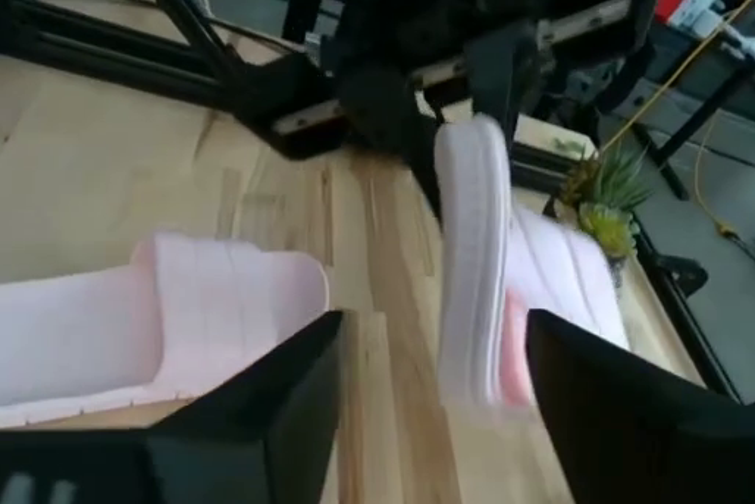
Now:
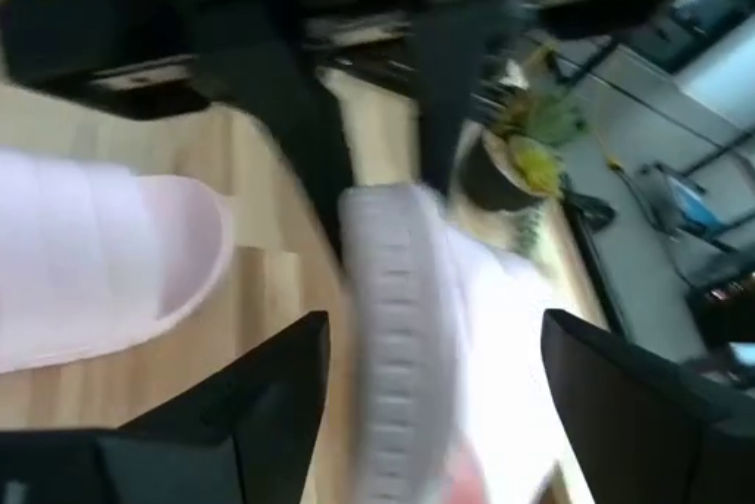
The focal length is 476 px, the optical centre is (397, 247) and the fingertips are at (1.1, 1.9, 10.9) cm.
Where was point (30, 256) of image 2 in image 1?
[190, 308]
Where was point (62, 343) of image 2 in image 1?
[208, 373]
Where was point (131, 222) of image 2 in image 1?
[258, 285]
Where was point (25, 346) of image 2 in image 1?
[185, 374]
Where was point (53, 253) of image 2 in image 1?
[205, 307]
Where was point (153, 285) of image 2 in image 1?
[272, 333]
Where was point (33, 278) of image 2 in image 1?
[191, 323]
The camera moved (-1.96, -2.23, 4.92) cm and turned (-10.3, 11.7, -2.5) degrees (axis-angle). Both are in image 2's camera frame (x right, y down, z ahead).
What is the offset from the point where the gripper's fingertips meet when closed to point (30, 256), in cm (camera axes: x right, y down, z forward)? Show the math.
Match in image 1: (190, 308)
Lens distortion: small
Corrected for the turn = (190, 308) rotated by (10.3, -11.7, 2.5) degrees = (62, 212)
Parallax in y = 212 - 256 = -44 px
Pixels from centre = 212 - 247 = -35 px
Depth = (focal length * move down - pixels from centre * move ahead) / parallax = (476 * (-2.23) - (-35) * 4.92) / (-44) = (-1061.48 - (-172.2)) / (-44) = -889.28 / (-44) = 20.2 cm
Right of the camera ≈ -15.9 cm
Down from the camera ≈ 0.4 cm
From the fingertips = (right, down, depth) - fingertips = (-15.9, 0.4, 20.2) - (1.1, 1.9, 10.9) = (-17.0, -1.5, 9.3) cm
If I closed now, would that point be between the fingertips? no
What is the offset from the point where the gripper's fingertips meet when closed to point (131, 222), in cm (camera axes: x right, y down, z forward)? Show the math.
Match in image 1: (258, 285)
Lens distortion: small
Corrected for the turn = (258, 285) rotated by (10.3, -11.7, 2.5) degrees = (144, 190)
Parallax in y = 190 - 222 = -32 px
Pixels from centre = 190 - 247 = -57 px
Depth = (focal length * move down - pixels from centre * move ahead) / parallax = (476 * (-2.23) - (-57) * 4.92) / (-32) = (-1061.48 - (-280.44)) / (-32) = -781.04 / (-32) = 24.4 cm
Right of the camera ≈ -13.8 cm
Down from the camera ≈ -1.3 cm
From the fingertips = (right, down, depth) - fingertips = (-13.8, -1.3, 24.4) - (1.1, 1.9, 10.9) = (-14.9, -3.2, 13.5) cm
If I closed now, would that point be between the fingertips? no
